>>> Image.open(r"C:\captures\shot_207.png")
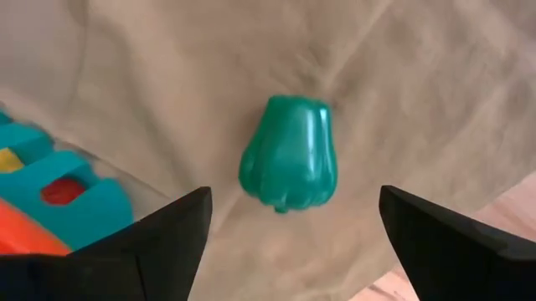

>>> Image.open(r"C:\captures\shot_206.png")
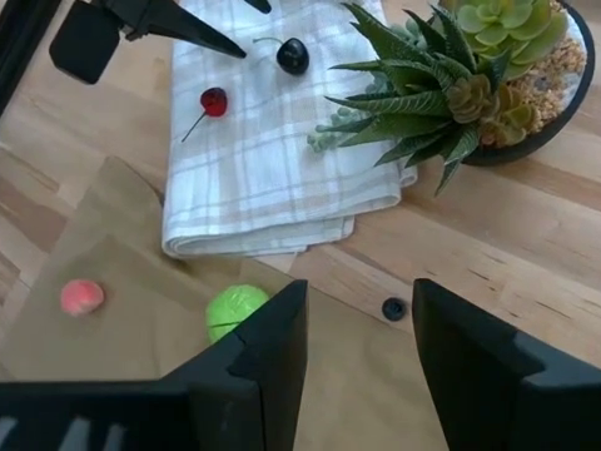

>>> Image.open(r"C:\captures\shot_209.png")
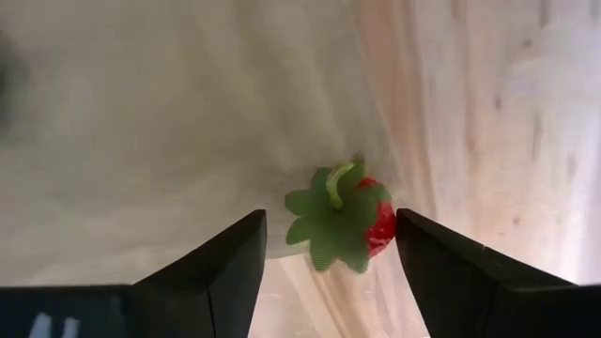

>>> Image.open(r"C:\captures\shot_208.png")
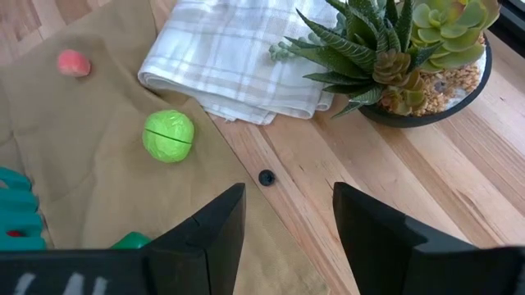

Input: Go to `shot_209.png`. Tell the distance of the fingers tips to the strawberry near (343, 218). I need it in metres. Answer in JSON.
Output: {"value_m": 0.004}
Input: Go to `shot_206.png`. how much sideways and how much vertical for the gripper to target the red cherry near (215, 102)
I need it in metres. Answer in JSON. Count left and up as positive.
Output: {"left_m": 0.101, "up_m": 0.034}
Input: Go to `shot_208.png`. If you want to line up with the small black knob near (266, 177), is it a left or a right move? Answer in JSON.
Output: {"value": "left"}
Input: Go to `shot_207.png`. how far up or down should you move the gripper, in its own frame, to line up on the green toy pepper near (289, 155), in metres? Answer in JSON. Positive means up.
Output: {"up_m": 0.013}
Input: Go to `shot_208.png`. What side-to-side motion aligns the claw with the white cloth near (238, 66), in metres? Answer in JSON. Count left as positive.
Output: {"left_m": 0.039}
